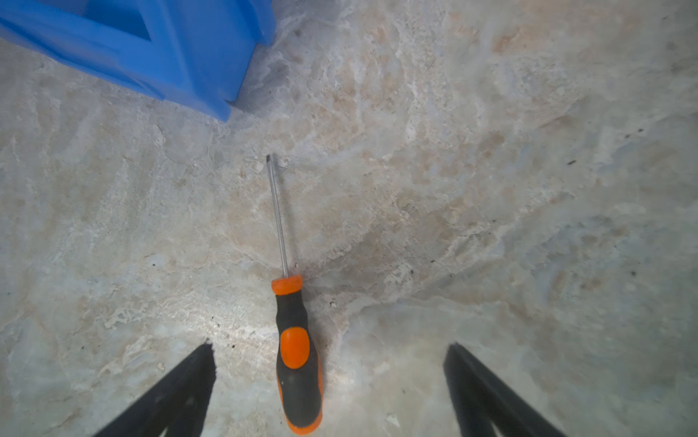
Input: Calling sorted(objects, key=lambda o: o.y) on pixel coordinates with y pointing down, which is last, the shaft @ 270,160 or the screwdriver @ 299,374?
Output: the screwdriver
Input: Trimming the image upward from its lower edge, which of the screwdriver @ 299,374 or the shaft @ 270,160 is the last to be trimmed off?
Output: the shaft
